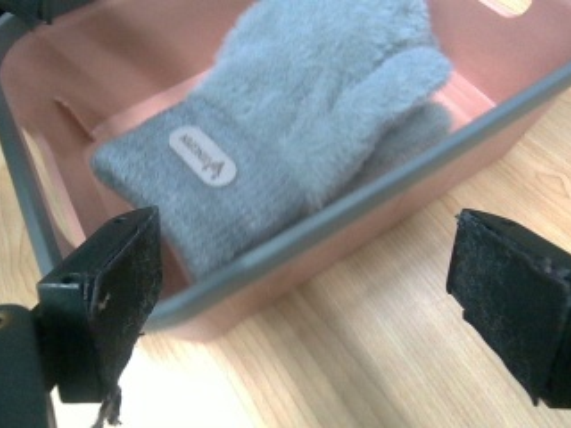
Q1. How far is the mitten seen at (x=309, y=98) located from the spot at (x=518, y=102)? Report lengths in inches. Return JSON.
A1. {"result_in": 3.4}

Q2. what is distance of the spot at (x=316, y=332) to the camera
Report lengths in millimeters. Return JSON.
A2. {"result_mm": 201}

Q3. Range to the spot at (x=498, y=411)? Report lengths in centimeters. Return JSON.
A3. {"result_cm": 18.3}

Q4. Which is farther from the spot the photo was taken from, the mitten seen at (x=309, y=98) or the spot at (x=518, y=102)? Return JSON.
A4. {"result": "mitten seen at (x=309, y=98)"}

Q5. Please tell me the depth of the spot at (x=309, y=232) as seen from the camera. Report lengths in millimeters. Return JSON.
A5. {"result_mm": 130}

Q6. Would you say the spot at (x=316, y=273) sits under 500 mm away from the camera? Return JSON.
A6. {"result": true}

